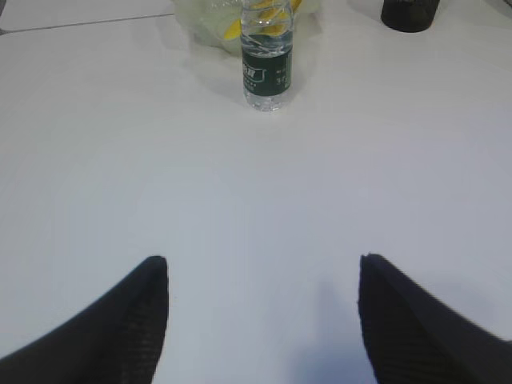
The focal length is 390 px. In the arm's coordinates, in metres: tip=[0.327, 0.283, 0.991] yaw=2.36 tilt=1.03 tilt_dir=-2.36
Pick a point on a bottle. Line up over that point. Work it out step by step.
Bottle: pixel (267, 19)
Where the gripper would land: below the picture
Error right in the picture ≈ 0.007 m
Error up in the picture ≈ 0.332 m
Picture right, in the arm's axes = (cos(yaw), sin(yaw)) = (cos(2.36), sin(2.36)) = (-0.710, 0.704)
Picture up, in the arm's axes = (-sin(yaw), cos(yaw)) = (-0.704, -0.710)
Move = error right × picture right + error up × picture up = 0.007 × (-0.710, 0.704) + 0.332 × (-0.704, -0.710) = (-0.239, -0.231) m
New position = tip + move = (0.327, 0.283) + (-0.239, -0.231) = (0.088, 0.052) m
Length of the move = √((-0.239)² + (-0.231)²) = 0.332 m
Lined up already (within 0.02 m)? 0.332 ≥ 0.02, so no
